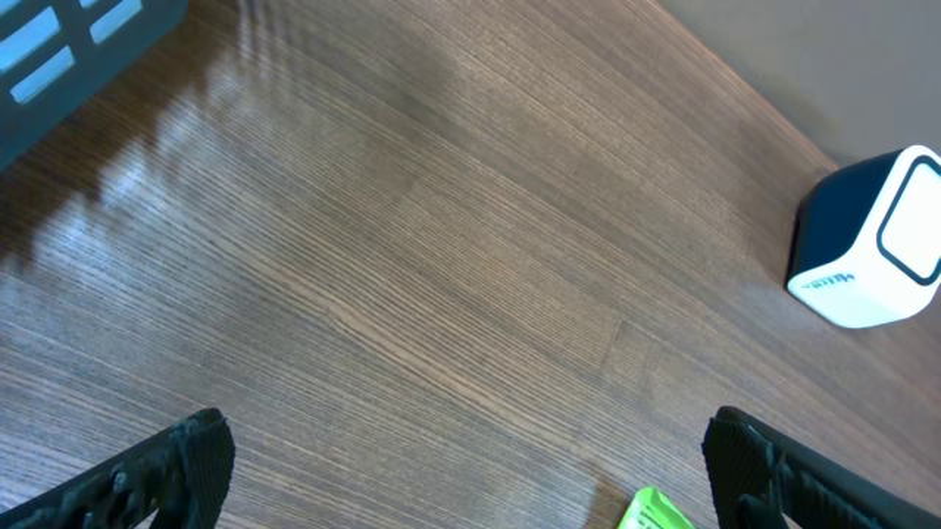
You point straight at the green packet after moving 4.2 in to the right and 7.0 in down.
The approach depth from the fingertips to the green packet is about 4.6 in.
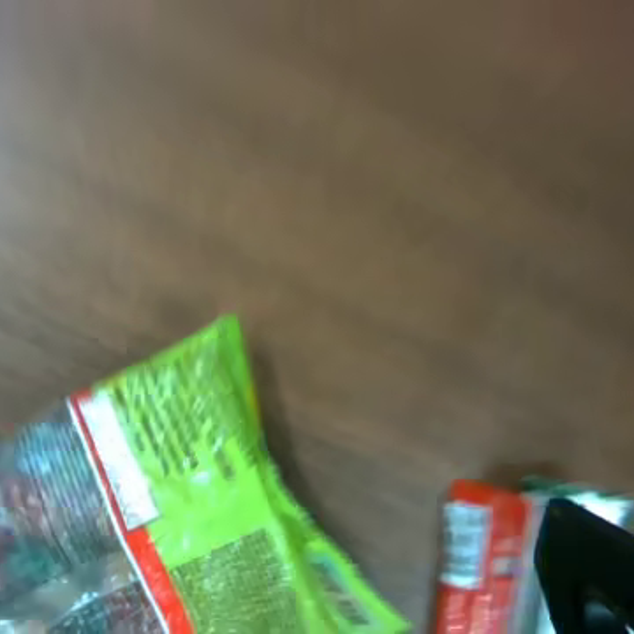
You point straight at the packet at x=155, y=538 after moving 1.5 in to the left and 3.5 in down.
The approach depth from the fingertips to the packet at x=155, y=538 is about 3.2 in.
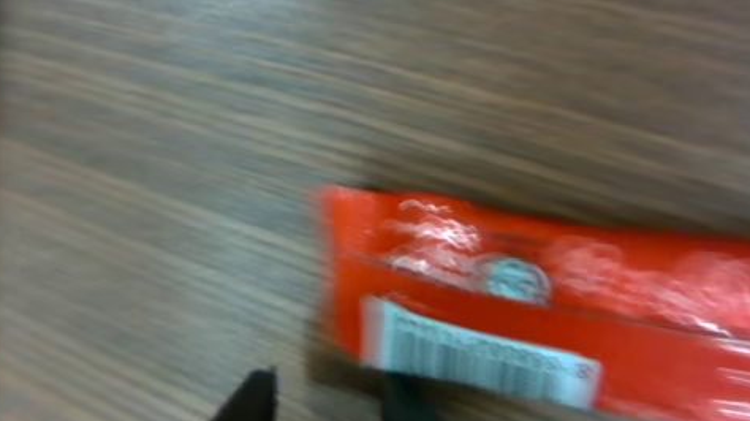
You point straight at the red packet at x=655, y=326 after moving 1.8 in to the right and 1.0 in up.
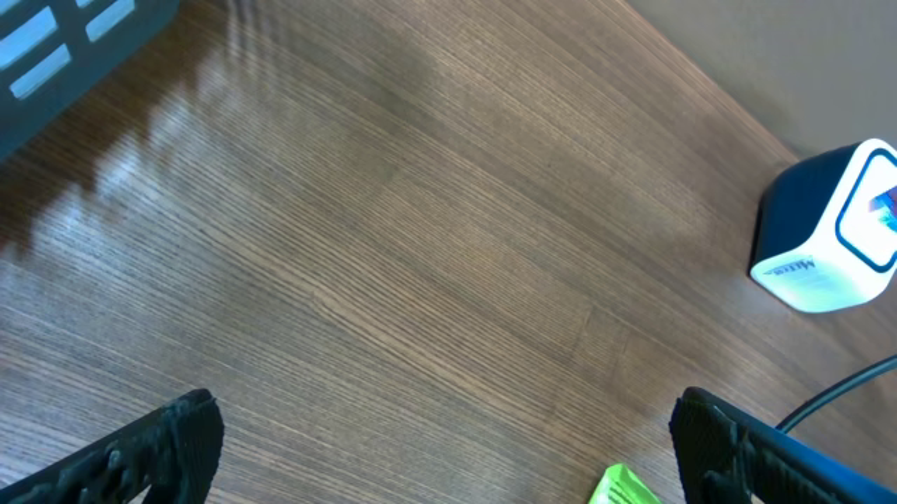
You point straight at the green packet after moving 4.0 in to the right and 6.7 in down.
